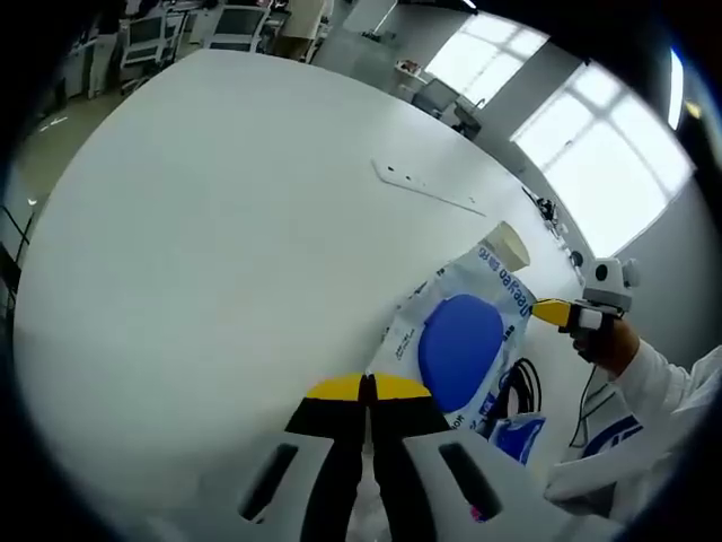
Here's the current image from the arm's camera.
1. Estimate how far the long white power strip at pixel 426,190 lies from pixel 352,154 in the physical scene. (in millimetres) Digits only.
139
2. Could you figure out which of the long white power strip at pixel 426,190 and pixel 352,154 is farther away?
long white power strip at pixel 426,190
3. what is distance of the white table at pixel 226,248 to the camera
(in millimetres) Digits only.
162
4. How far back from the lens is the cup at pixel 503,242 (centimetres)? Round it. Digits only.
24
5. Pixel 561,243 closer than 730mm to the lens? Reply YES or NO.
NO.
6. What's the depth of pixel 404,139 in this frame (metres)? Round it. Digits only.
0.47
